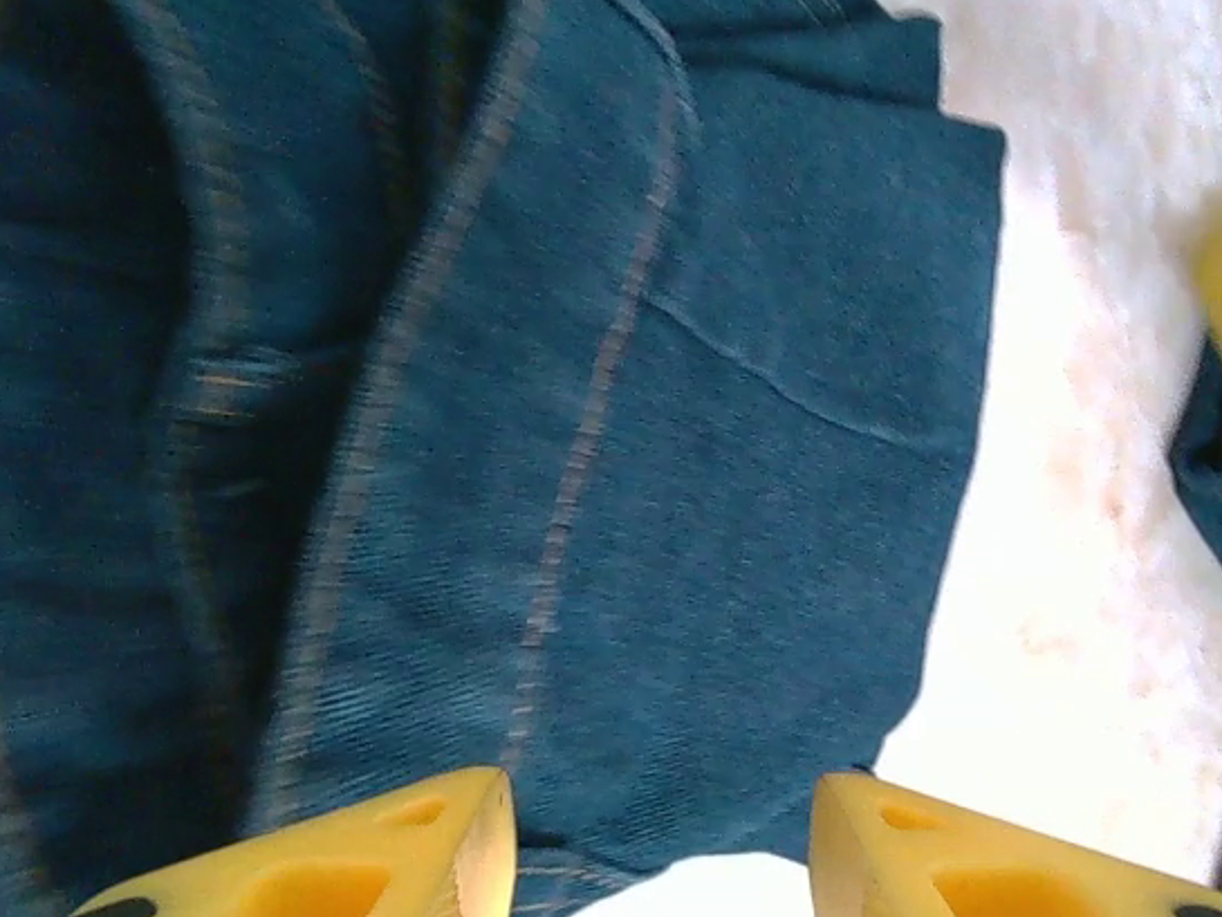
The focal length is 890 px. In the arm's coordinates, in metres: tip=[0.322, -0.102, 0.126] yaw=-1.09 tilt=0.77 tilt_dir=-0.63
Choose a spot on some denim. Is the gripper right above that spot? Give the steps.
Denim: pixel (469, 337)
Going straight down, the gripper lands at: (453, 692)
Offset right in the image ≈ 0.008 m
Offset up in the image ≈ 0.052 m
Image right, in the arm's axes = (cos(yaw), sin(yaw)) = (cos(-1.09), sin(-1.09)) = (0.462, -0.887)
Image up, in the arm's axes = (-sin(yaw), cos(yaw)) = (0.887, 0.462)
Move = offset right × image right + offset up × image up = 0.008 × (0.462, -0.887) + 0.052 × (0.887, 0.462) = (0.050, 0.017) m
New position = tip + move = (0.322, -0.102) + (0.050, 0.017) = (0.372, -0.085) m
Length of the move = √(0.050² + 0.017²) = 0.053 m
Lined up (within 0.02 m)? 0.053 ≥ 0.02, so no
